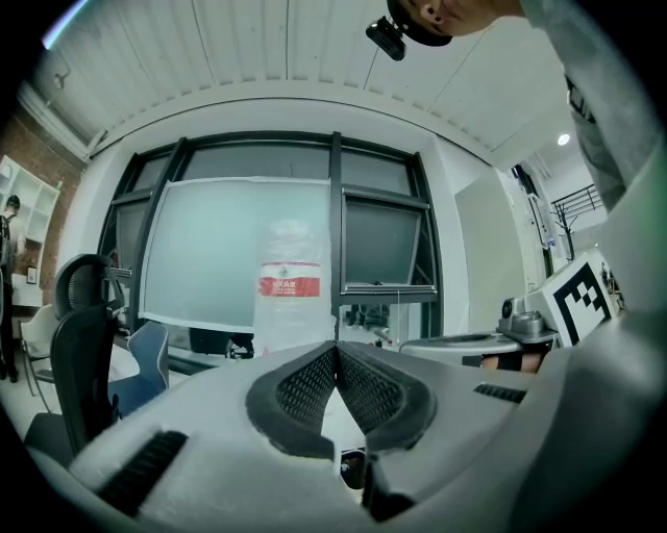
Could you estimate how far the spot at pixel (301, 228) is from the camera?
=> 46.5 centimetres
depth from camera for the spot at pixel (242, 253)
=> 106.7 centimetres
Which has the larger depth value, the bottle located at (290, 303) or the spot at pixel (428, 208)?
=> The spot at pixel (428, 208)
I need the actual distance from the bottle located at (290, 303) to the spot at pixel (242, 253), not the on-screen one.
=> 87.0 centimetres
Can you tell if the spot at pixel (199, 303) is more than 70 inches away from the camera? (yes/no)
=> No
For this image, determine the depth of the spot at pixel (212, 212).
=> 106.3 centimetres
